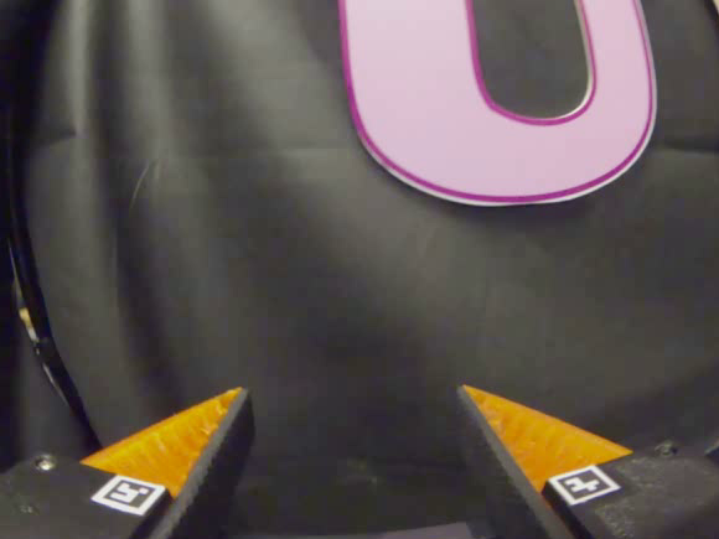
[INFO] nearer item, the spot at pixel (202, 224) vs the matching tag at (585, 482): matching tag at (585, 482)
[INFO] farther from lens, the small square marker tag at (130, 492) or the spot at pixel (278, 67): spot at pixel (278, 67)
[INFO] the spot at pixel (206, 73) z distance from camera (inches): 10
[INFO] more distant: the spot at pixel (563, 103) or the spot at pixel (291, 454): spot at pixel (291, 454)
[INFO] the spot at pixel (264, 110) depth (from camera) (inches): 10
[INFO] lens-to-spot at pixel (228, 193) distance (inches): 11
